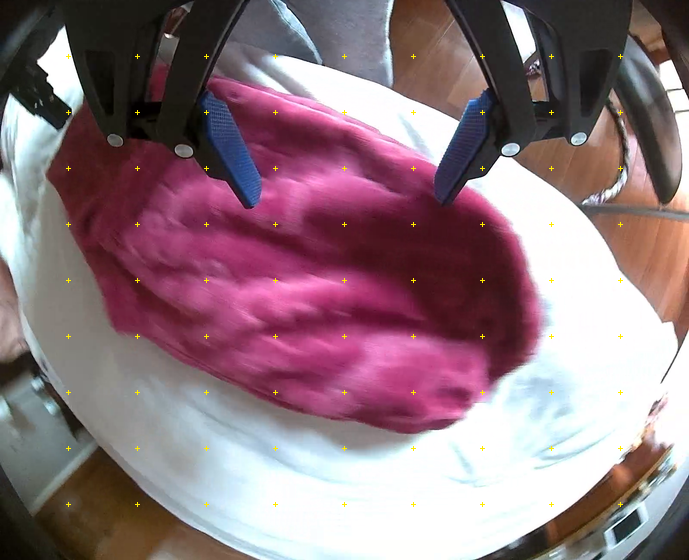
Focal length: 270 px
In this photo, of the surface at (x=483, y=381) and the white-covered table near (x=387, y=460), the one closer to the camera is the surface at (x=483, y=381).
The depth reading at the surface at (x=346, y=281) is 21.8 centimetres.
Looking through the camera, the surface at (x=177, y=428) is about 28.5 centimetres away.
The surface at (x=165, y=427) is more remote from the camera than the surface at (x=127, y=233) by 8.2 centimetres.
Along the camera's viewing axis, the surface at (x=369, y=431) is 26.0 centimetres out.
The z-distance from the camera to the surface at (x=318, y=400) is 21.1 centimetres.
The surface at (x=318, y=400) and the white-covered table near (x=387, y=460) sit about 15.0 centimetres from each other.
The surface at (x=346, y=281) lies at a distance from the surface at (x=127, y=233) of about 22.8 centimetres.
